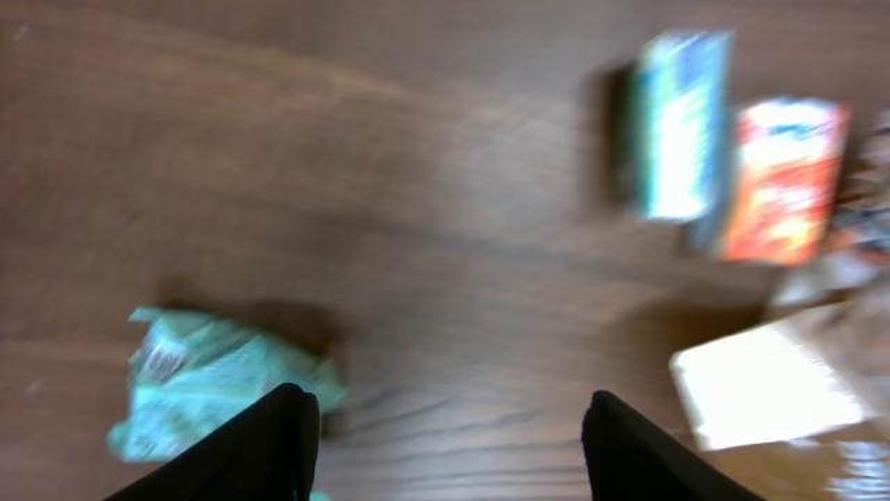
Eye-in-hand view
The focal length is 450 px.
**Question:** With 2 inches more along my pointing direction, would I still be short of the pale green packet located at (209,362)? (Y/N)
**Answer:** Y

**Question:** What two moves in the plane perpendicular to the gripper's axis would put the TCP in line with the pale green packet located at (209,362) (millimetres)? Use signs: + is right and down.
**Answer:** (-120, 77)

